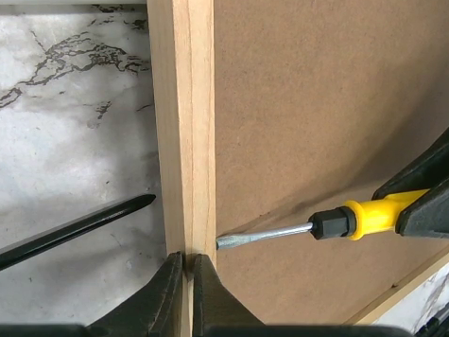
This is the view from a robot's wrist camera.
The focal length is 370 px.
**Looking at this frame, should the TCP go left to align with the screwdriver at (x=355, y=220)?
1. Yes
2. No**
2.

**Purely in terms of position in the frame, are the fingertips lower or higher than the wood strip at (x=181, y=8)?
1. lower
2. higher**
1.

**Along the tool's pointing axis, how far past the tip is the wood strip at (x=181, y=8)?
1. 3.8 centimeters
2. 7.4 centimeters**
1.

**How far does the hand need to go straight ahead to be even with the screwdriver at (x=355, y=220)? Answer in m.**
0.029 meters

